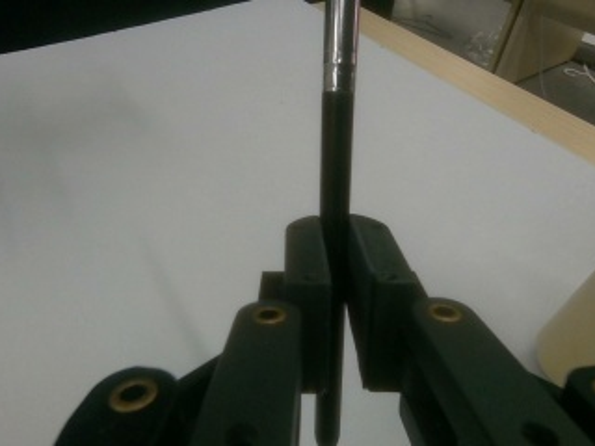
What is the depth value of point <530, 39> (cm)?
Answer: It's 144.2 cm away.
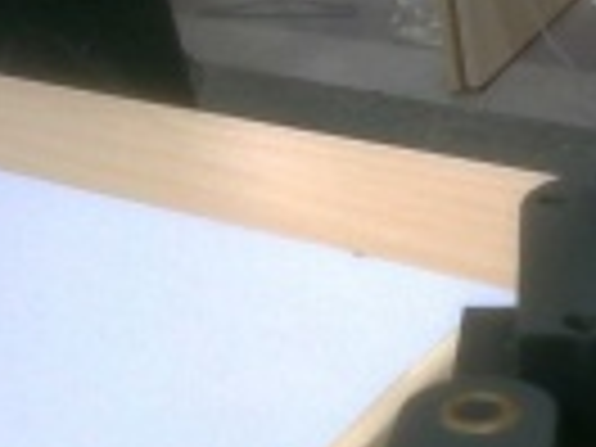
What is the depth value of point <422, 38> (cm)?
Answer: It's 195.9 cm away.
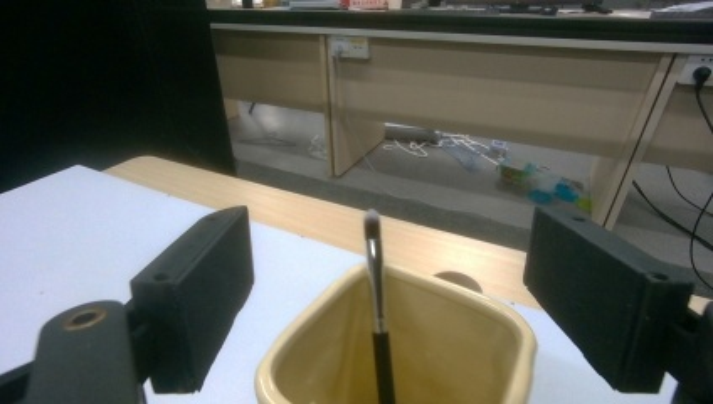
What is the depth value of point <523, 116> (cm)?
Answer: It's 131.2 cm away.
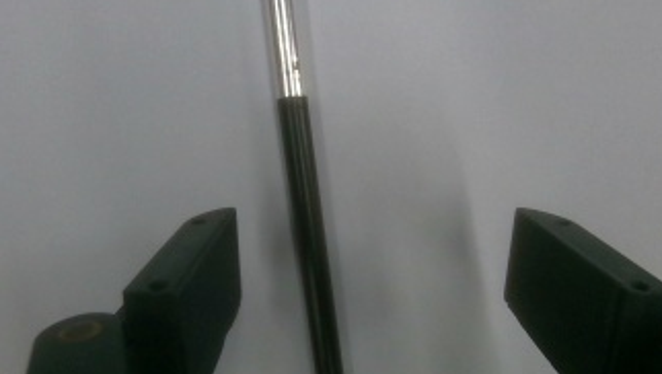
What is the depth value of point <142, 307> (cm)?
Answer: It's 6.3 cm away.
